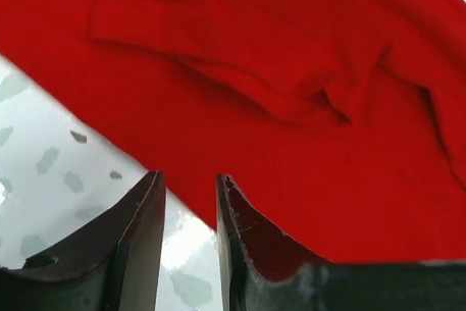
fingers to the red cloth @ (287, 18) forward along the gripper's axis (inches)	4
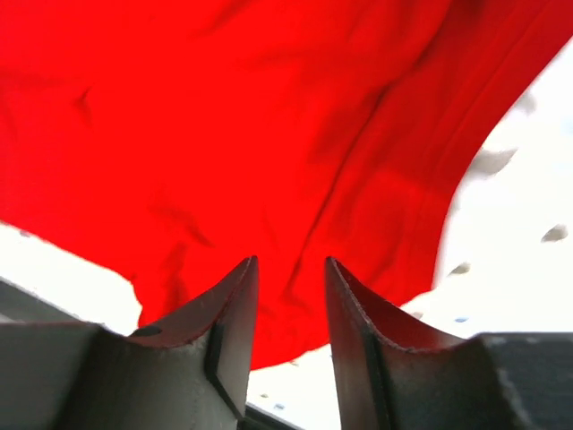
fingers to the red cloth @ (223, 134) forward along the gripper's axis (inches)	3
